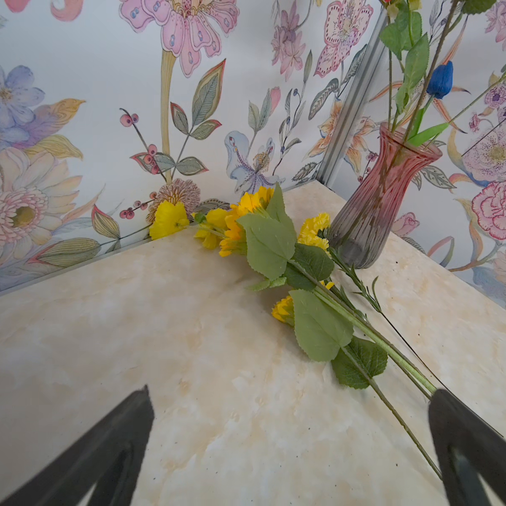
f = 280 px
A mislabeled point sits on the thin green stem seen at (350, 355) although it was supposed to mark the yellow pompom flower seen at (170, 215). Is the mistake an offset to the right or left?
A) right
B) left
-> A
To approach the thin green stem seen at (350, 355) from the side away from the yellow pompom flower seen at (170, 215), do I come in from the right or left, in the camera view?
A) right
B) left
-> A
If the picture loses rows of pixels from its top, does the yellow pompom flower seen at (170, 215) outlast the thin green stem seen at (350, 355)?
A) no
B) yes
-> A
